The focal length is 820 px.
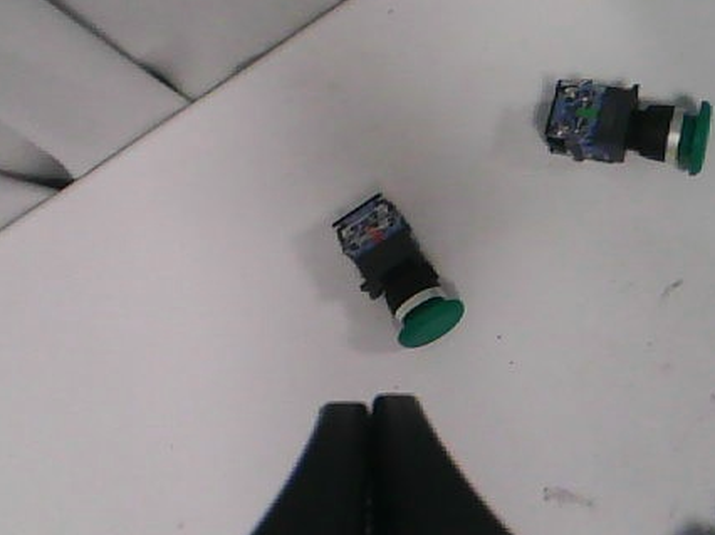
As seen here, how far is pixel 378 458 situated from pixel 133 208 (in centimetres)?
42.1

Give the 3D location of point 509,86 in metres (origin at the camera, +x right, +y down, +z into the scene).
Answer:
(0.086, -0.102, 0.454)

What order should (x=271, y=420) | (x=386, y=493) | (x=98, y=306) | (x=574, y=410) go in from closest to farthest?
1. (x=386, y=493)
2. (x=574, y=410)
3. (x=271, y=420)
4. (x=98, y=306)

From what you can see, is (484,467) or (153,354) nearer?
(484,467)

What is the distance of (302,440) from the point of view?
1.458 feet

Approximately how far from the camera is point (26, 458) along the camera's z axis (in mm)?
481

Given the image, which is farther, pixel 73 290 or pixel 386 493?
pixel 73 290

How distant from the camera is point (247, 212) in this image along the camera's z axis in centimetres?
47.4

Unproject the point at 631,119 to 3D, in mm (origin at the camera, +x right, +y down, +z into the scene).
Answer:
(139, -75, 409)

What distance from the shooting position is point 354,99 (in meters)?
0.481

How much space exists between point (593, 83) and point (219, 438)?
0.895ft

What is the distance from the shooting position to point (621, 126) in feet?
1.332

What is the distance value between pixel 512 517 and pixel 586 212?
0.518ft

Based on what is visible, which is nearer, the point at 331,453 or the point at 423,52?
the point at 331,453

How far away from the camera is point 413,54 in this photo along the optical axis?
0.475m

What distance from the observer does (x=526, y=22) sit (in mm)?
458

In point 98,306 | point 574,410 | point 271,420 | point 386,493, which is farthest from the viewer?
point 98,306

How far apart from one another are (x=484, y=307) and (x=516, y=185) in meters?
0.070

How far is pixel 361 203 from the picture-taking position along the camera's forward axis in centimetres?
45.7

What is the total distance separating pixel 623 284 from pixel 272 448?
202 mm

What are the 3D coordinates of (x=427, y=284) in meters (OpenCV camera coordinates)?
(0.035, 0.008, 0.417)

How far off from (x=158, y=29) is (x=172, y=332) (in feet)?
0.550

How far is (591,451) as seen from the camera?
404mm
